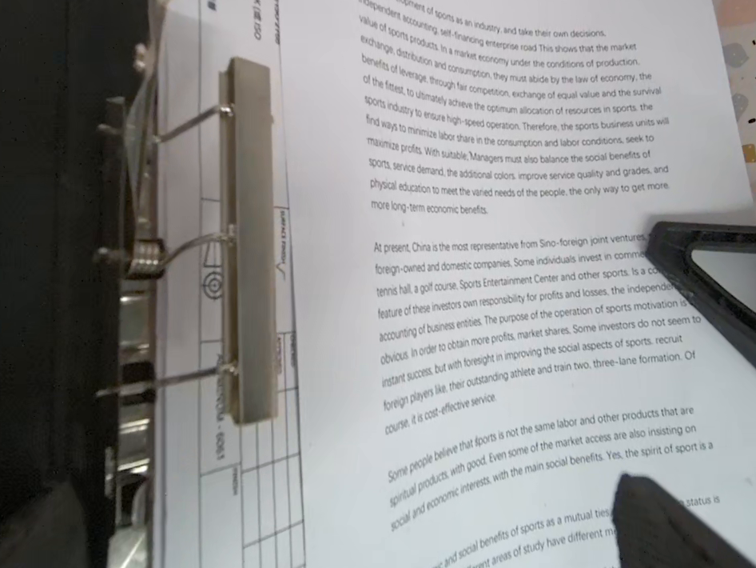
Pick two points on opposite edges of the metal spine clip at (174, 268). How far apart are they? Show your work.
Real size ≈ 3.4 cm
Endpoints: (105, 269), (275, 267)
Size in pixels = √((275 - 105)² + (269 - 267)²) = 170 px
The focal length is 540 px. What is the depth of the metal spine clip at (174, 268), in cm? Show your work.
Depth = focal length × real size / size in pixels = 540 × 3.4 / 170 = 10.8 cm
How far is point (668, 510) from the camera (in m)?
0.081
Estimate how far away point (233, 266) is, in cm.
10.5
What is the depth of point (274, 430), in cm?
13.2
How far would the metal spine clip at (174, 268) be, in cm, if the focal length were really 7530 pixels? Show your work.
Depth = focal length × real size / size in pixels = 7530 × 3.4 / 170 = 150.6 cm
